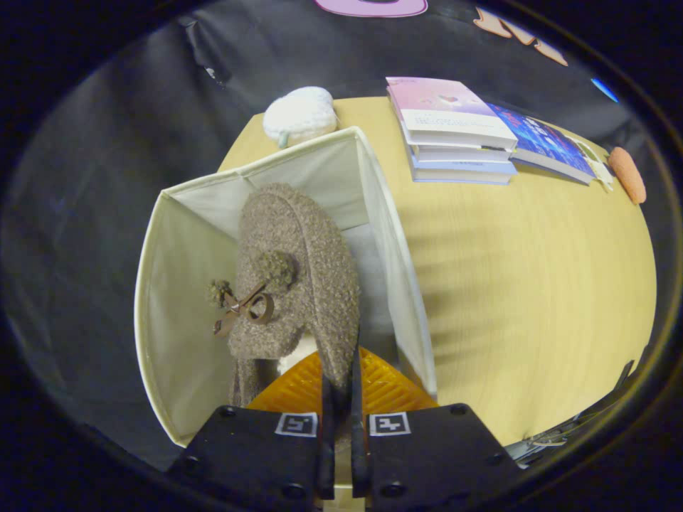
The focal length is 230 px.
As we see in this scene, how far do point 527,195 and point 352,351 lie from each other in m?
0.373

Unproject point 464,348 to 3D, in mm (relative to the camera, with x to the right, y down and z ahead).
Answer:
(142, 121, 222)

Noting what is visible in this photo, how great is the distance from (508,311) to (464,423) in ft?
0.787

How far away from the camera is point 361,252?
0.274 metres

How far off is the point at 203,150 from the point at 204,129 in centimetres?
7.2

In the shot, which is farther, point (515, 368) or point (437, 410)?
point (515, 368)

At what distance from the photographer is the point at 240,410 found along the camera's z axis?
61mm

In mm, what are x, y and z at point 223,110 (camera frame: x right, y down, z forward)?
(-353, -499, 491)

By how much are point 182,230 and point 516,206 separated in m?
0.430

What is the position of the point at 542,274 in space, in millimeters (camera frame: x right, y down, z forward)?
(273, 26, 229)

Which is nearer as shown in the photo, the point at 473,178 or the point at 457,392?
the point at 457,392

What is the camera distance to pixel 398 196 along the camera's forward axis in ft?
1.027

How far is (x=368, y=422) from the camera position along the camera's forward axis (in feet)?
0.194

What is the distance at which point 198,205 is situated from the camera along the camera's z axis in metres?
0.201

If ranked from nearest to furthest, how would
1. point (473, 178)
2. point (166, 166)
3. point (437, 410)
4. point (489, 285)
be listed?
point (437, 410) < point (489, 285) < point (473, 178) < point (166, 166)

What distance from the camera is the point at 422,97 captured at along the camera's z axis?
0.272m

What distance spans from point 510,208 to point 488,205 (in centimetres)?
3.9

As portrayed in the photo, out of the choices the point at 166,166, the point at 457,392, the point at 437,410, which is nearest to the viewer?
the point at 437,410

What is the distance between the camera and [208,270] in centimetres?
22.1

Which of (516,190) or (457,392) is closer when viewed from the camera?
(457,392)

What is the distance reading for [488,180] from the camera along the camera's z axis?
28.7cm

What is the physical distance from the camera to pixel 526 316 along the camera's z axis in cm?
21.6

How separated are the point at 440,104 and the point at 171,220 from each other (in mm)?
394
